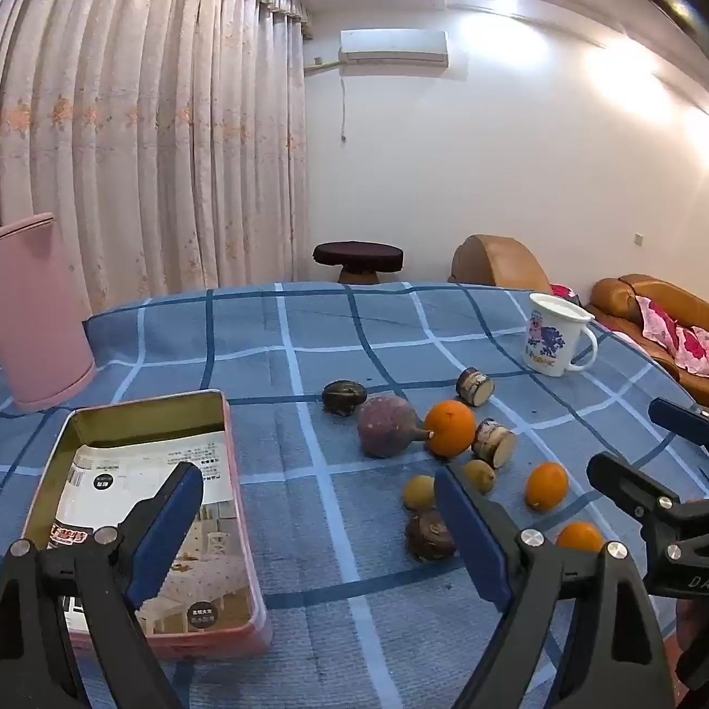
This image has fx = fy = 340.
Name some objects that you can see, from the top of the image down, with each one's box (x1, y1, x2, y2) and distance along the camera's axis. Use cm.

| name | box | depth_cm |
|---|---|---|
| brown leather sofa | [448, 235, 550, 293] | 127.3 |
| dark round stool | [313, 241, 404, 285] | 208.3 |
| white mug | [524, 293, 598, 377] | 35.5 |
| purple round vegetable | [357, 394, 432, 458] | 25.0 |
| orange fruit | [423, 400, 476, 458] | 25.3 |
| small green fruit | [463, 460, 496, 495] | 22.2 |
| orange fruit | [525, 462, 568, 512] | 20.0 |

